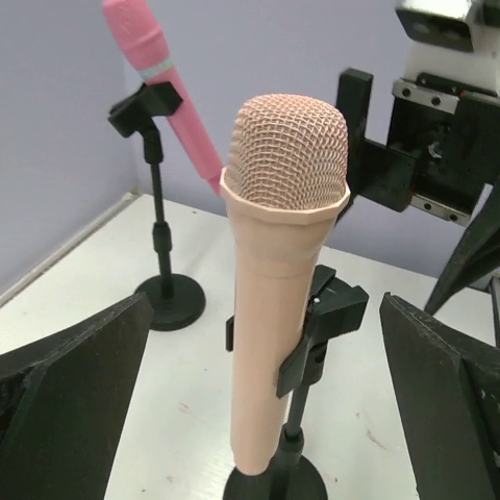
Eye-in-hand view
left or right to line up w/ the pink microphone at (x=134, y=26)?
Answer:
left
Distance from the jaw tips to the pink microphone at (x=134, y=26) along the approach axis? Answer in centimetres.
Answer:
31.8
